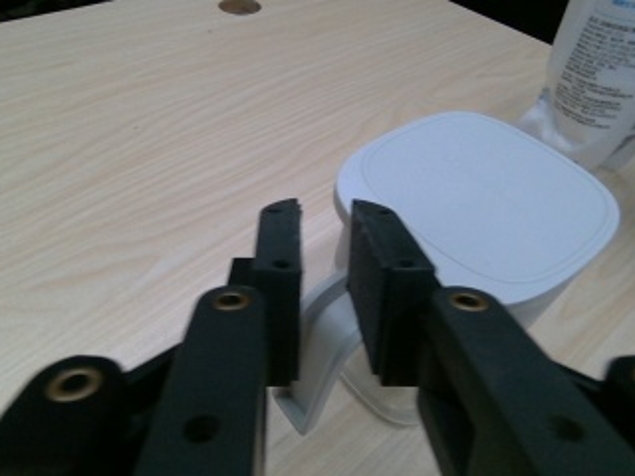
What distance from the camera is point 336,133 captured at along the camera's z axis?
348 mm

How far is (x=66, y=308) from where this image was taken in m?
0.219

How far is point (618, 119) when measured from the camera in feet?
0.977

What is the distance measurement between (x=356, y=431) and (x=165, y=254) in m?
0.142

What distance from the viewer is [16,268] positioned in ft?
0.755

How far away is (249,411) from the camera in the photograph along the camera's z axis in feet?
0.174

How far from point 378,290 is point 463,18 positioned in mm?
555

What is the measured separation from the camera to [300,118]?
35.6cm

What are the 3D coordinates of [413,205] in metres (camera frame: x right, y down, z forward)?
(0.026, -0.009, 0.118)

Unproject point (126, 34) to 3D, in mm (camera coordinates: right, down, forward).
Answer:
(-192, -204, 420)

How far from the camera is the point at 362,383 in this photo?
0.662ft

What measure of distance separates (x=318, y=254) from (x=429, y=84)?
0.803 ft

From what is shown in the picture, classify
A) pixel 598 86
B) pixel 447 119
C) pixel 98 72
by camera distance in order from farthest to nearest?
pixel 98 72 → pixel 598 86 → pixel 447 119

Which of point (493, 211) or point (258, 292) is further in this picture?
point (493, 211)

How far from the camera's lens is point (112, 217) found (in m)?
0.263

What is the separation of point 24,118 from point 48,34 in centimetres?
14.4

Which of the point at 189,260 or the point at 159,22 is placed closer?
the point at 189,260

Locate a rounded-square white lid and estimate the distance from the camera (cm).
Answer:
[481, 195], 13.8 cm
